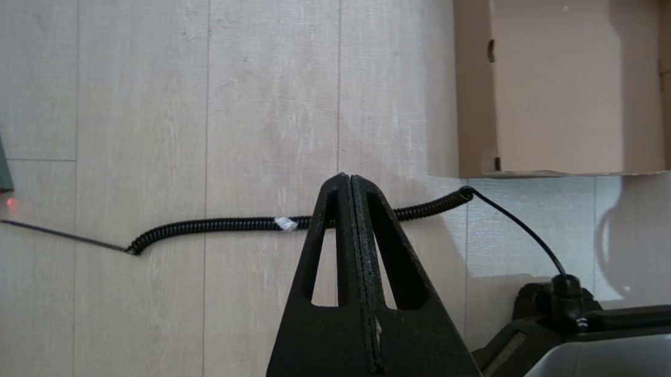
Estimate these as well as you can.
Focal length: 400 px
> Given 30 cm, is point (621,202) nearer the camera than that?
No
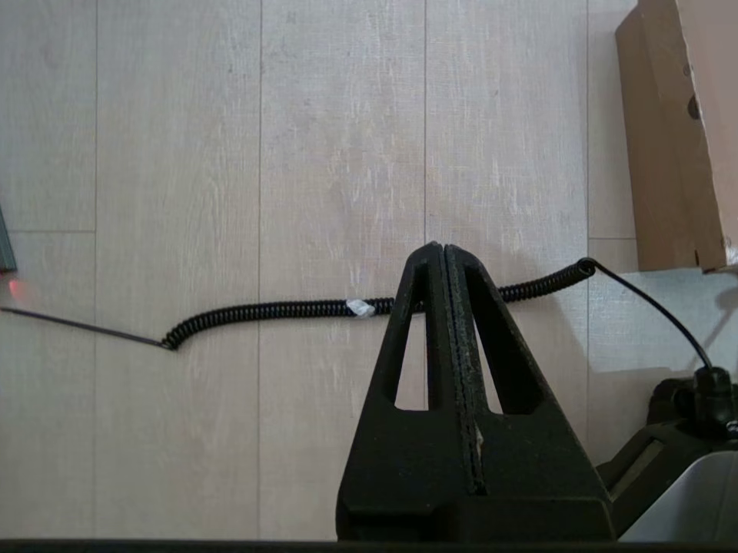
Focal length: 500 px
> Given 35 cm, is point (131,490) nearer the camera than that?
No
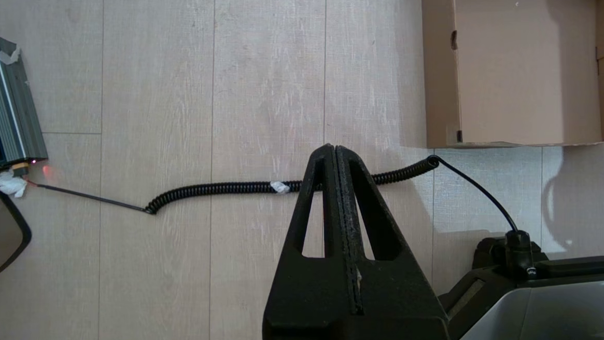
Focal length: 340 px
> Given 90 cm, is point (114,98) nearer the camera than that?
Yes
